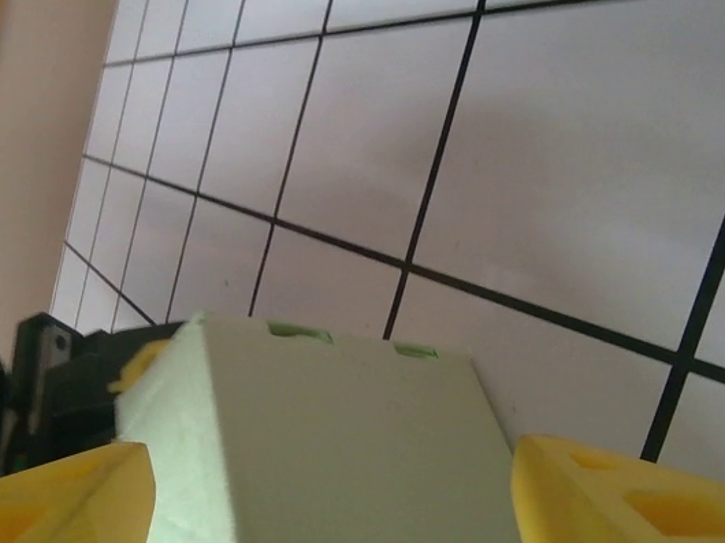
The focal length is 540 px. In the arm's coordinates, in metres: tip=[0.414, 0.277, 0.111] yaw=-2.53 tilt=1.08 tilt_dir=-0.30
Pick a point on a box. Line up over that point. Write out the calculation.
Box: pixel (333, 442)
Going straight down, the gripper lands at: (587, 451)
Gap right in the image ≈ -0.025 m
Gap up in the image ≈ 0.004 m
Image right, in the arm's axes = (cos(yaw), sin(yaw)) = (cos(-2.53), sin(-2.53)) = (-0.819, -0.574)
Image up, in the arm's axes = (-sin(yaw), cos(yaw)) = (0.574, -0.819)
Move = gap right × image right + gap up × image up = -0.025 × (-0.819, -0.574) + 0.004 × (0.574, -0.819) = (0.023, 0.011) m
Goal = tip + move = (0.414, 0.277) + (0.023, 0.011) = (0.437, 0.288) m
Distance to move = √(0.023² + 0.011²) = 0.025 m
Already lined up (within 0.02 m)? 0.025 ≥ 0.02, so no
